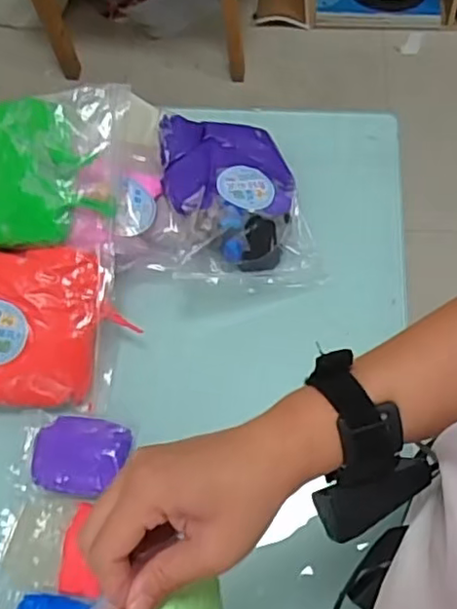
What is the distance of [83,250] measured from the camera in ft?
2.359

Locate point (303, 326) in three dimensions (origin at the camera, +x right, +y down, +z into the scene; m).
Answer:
(0.096, 0.027, 0.756)

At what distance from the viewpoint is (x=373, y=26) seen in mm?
1785

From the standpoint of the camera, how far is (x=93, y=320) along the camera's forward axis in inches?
27.68

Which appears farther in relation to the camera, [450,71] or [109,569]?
[450,71]

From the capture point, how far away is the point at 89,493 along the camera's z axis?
65.0 centimetres

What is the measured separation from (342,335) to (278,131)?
300 millimetres

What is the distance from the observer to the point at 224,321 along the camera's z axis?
0.755 metres

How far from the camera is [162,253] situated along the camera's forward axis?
2.459 feet

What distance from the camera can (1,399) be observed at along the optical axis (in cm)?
69.1

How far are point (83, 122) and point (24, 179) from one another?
9.0 centimetres

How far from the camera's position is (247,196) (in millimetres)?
728

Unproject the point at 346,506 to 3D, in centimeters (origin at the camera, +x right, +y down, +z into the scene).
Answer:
(7.0, 11.7, 35.1)

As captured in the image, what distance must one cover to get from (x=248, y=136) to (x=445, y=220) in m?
0.890

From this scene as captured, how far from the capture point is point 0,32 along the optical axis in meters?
1.958

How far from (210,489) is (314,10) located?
1837 mm

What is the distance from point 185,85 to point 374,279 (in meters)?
1.394

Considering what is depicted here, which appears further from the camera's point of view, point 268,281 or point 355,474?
point 268,281

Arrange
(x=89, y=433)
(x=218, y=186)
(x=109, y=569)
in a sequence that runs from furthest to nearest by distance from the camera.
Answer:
(x=218, y=186) → (x=89, y=433) → (x=109, y=569)

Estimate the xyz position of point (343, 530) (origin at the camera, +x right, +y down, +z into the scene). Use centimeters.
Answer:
(6.8, 13.2, 35.4)

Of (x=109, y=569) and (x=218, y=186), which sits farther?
(x=218, y=186)

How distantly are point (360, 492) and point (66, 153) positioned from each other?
1.684 ft

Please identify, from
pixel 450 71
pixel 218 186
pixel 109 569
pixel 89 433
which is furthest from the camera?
pixel 450 71
